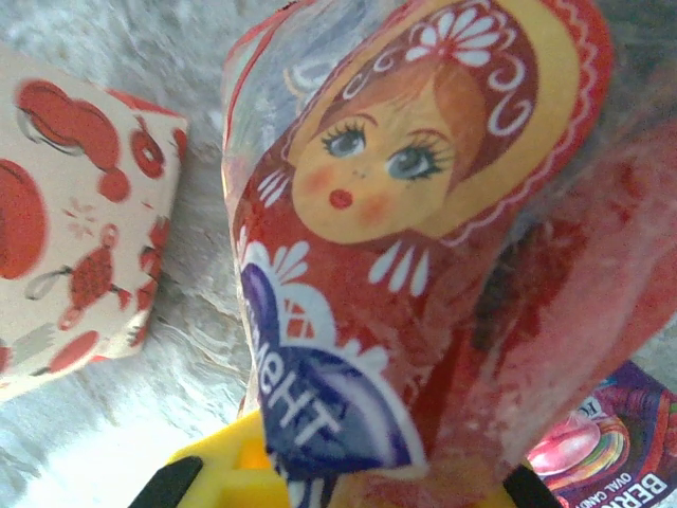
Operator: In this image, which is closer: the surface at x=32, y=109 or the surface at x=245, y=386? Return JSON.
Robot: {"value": "surface at x=32, y=109"}
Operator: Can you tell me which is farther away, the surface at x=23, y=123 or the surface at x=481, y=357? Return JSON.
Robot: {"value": "surface at x=23, y=123"}
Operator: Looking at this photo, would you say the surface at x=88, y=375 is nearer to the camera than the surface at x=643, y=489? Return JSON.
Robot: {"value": false}
